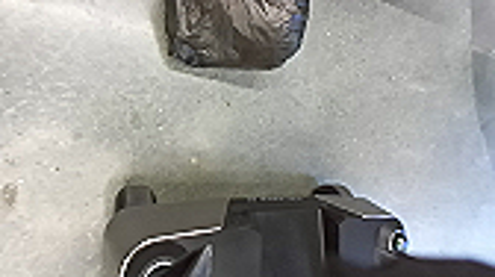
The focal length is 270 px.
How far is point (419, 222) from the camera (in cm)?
123.6
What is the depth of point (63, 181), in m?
0.581
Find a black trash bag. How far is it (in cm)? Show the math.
Location: (240, 33)
Edge pixels: (169, 33), (302, 33)
Size in pixels = 302 − 169 = 133 px
Real size ≈ 28.8 cm
Depth = focal length × real size ÷ size in pixels = 270 × 28.8 ÷ 133 = 58.5 cm
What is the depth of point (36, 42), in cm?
53.9
